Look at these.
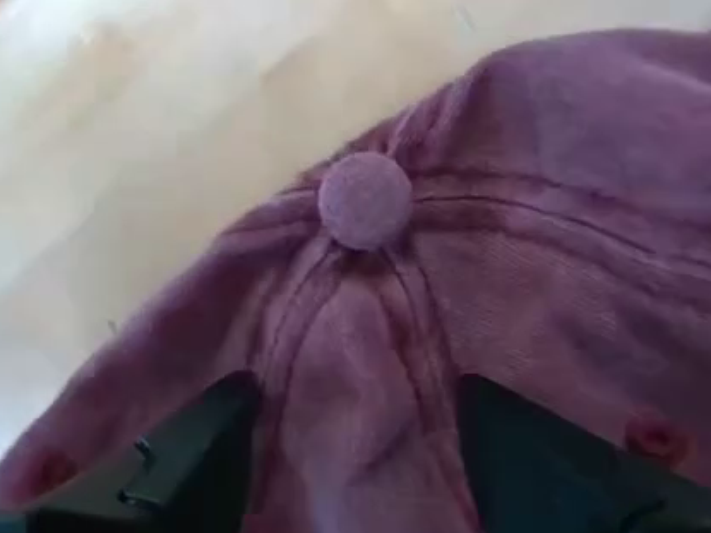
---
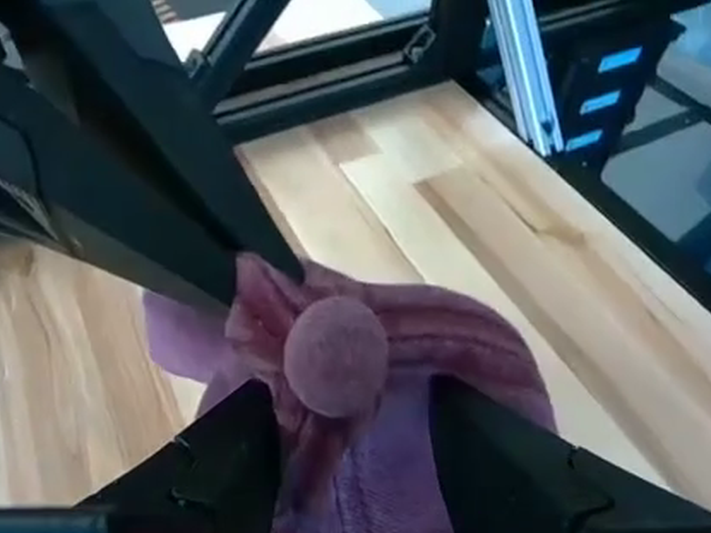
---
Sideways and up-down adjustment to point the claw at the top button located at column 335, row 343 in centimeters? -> Move the gripper 0.7 cm left and 1.9 cm up.
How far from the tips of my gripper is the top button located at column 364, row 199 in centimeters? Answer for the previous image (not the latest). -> My estimate: 4.0 cm.
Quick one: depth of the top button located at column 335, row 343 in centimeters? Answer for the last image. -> Close to 9.1 cm.
